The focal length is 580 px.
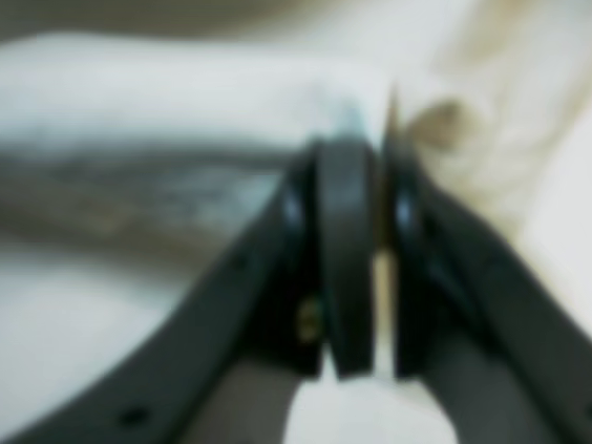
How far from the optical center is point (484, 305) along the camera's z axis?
0.238ft

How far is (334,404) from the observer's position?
0.249 m

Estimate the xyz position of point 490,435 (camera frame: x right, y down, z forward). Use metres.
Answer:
(0.025, 0.028, 0.072)

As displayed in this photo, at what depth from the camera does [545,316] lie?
0.070 m

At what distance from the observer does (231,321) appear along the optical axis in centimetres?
7.5

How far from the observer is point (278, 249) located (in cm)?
9.0

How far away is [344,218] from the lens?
0.311 ft

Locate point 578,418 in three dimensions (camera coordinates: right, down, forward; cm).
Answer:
(2.8, 1.9, 5.4)

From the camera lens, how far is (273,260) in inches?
3.43

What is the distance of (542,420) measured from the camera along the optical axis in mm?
56

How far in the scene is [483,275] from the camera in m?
0.078
